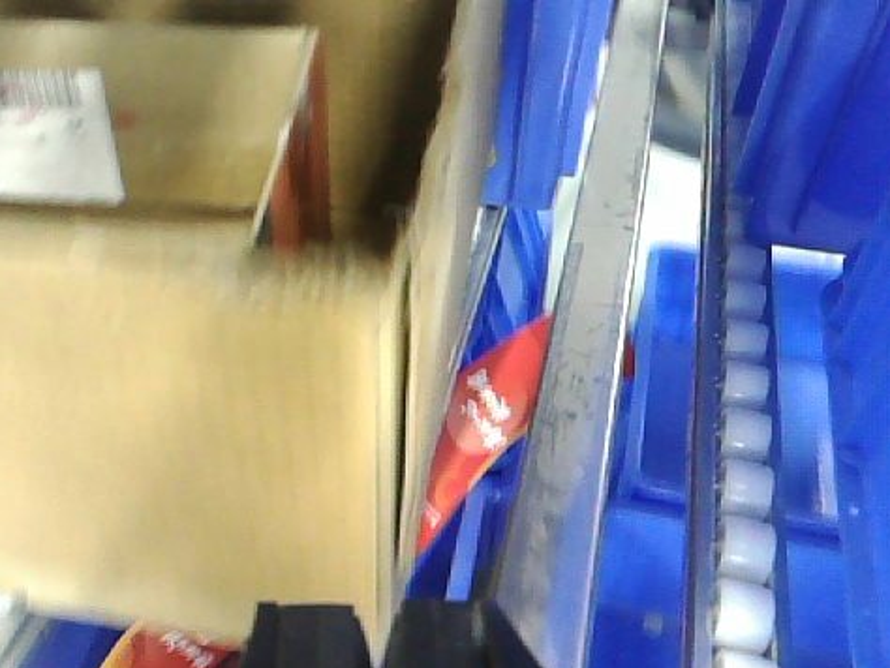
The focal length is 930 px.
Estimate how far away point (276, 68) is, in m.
0.377
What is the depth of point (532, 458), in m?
0.412
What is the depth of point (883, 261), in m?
0.444
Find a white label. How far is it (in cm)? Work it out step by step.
Position in the image: (0, 132)
Opposite edges: (4, 70), (4, 201)
Apparent span = 201 - 70 = 131 px
Physical span ~ 5.9 cm
Depth = focal length * physical span / apparent span = 930 * 5.9 / 131 = 41.9 cm
